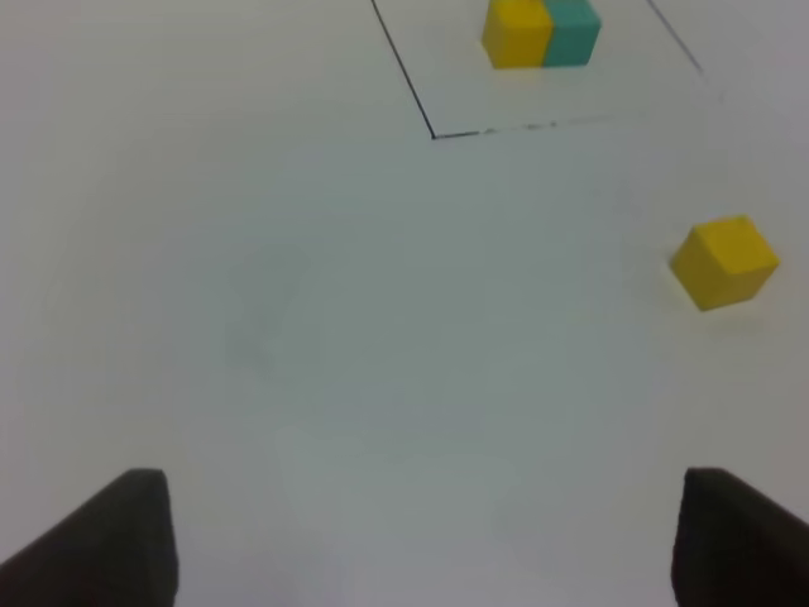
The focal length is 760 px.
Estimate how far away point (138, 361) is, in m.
0.403
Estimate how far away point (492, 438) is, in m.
0.401
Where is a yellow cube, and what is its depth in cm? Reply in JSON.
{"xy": [726, 259], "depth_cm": 43.8}
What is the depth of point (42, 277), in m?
0.425
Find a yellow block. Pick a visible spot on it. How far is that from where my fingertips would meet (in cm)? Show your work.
Where the fingertips would meet: pixel (432, 495), depth ≈ 12.4 cm
Yellow block: pixel (518, 30), depth ≈ 55.1 cm
Forward = object depth - fingertip depth = 55.1 - 12.4 = 42.7 cm
Right of the fingertips ≈ 7.3 cm
Down from the fingertips ≈ -22.8 cm
Straight-line distance = √(forward² + right² + down²) = √(42.7² + 7.3² + (-22.8)²) = 49.0 cm
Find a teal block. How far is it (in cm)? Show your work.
Position in the image: (577, 24)
Edge pixels: (553, 33), (598, 33)
Apparent size = 598 - 553 = 45 px
Actual size ≈ 3.5 cm
Depth = focal length · actual size / apparent size = 760 · 3.5 / 45 = 59.1 cm
